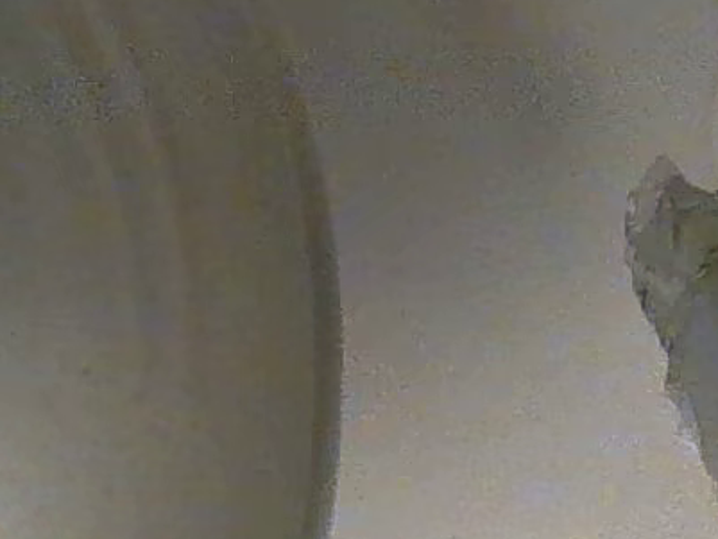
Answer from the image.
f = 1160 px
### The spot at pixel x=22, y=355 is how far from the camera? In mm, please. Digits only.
137

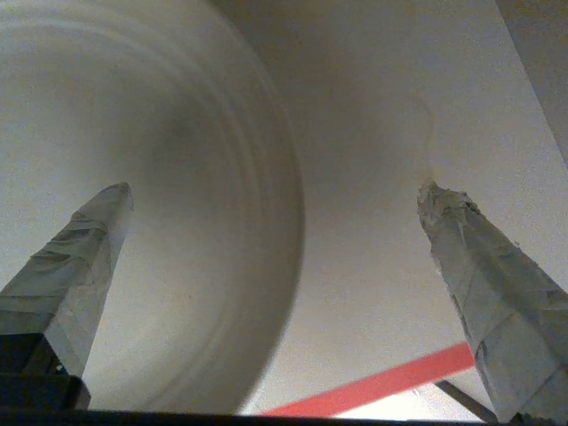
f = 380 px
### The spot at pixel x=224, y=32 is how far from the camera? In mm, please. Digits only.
142

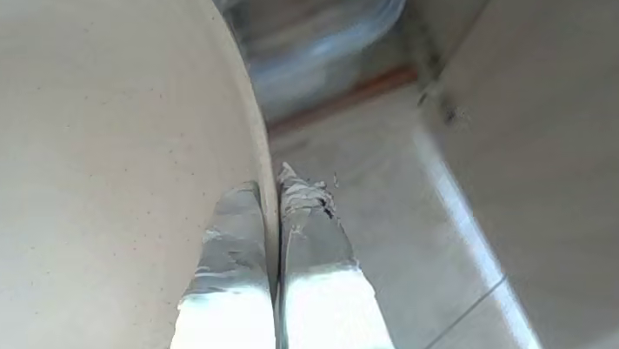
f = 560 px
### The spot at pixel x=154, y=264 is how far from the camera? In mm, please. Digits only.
171

